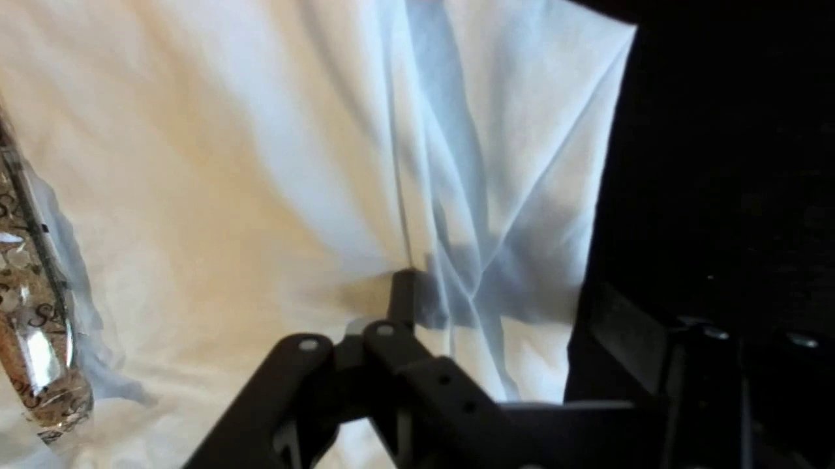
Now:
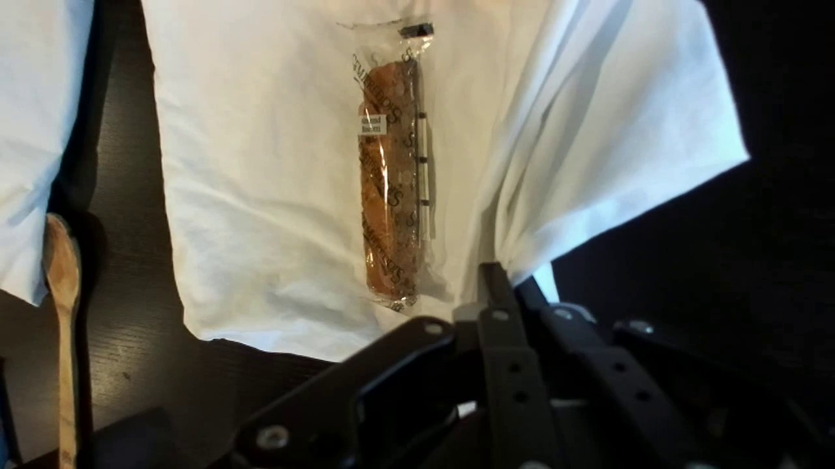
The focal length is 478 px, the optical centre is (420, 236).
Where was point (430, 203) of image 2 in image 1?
[80, 286]
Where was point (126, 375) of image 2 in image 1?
out of view
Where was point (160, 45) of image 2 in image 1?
out of view
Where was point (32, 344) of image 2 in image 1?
out of view
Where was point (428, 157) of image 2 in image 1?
[53, 223]
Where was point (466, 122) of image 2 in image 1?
[81, 174]
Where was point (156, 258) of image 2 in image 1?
out of view
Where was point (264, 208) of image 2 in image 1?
out of view
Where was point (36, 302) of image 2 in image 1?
out of view
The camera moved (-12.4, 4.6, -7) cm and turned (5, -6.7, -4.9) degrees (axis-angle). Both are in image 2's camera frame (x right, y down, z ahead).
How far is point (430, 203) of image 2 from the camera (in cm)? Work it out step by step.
Match in image 1: (80, 286)
Lens distortion: small
With the camera's turn undone = (80, 286) rotated by (-5, 6.7, 4.9) degrees = (151, 298)
Parallax in x = 151 − 430 = -279 px
Pixels from centre = 151 − 420 = -269 px
Depth = (focal length × move right − pixels from centre × move ahead) ÷ parallax = (478 × (-12.4) − (-269) × (-7)) ÷ (-279) = (-5927.2 − 1883) ÷ (-279) = -7810.2 ÷ (-279) = 28.0 cm
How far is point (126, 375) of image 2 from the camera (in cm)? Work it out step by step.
Match in image 1: out of view, so can't triangulate
Depth by eye ≈ 43.4 cm
